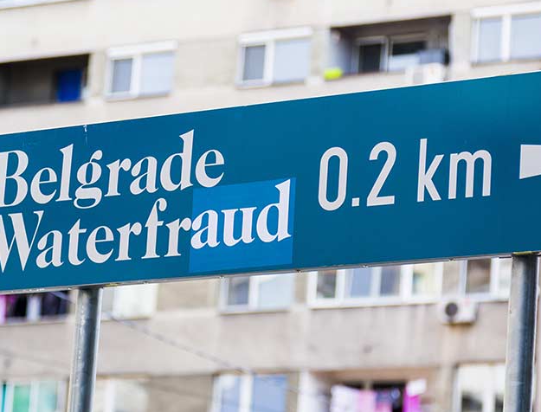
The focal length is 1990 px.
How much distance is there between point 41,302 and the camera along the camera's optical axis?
43.0 meters

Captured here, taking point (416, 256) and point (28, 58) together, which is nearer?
point (416, 256)

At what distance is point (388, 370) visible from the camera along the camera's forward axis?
38366mm

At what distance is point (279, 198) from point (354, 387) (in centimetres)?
3196

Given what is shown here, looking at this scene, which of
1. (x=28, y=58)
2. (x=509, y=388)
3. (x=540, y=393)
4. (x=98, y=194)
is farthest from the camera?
(x=28, y=58)

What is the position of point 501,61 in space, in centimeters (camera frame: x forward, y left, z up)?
(3843, -448, 279)

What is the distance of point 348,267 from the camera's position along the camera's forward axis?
7.36 m

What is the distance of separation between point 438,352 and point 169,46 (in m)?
9.28

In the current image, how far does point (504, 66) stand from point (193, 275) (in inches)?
1224

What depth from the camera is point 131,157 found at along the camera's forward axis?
26.1 feet

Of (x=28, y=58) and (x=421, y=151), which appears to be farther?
(x=28, y=58)

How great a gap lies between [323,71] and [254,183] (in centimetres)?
3273

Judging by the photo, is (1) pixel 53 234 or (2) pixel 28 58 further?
(2) pixel 28 58

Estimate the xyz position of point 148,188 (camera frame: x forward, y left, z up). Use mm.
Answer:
(7890, 483, 70)

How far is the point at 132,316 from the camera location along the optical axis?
135 ft

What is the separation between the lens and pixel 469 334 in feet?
123

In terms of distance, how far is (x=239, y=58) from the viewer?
4137 cm

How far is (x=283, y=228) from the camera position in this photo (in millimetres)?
7526

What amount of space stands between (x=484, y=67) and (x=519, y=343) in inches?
1259

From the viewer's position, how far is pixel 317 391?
128 feet

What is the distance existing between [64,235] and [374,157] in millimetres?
1374

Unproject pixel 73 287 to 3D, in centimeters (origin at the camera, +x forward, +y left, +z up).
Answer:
(786, 78, -32)

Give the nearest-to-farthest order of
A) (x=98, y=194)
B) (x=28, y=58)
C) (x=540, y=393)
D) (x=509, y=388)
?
1. (x=509, y=388)
2. (x=98, y=194)
3. (x=540, y=393)
4. (x=28, y=58)
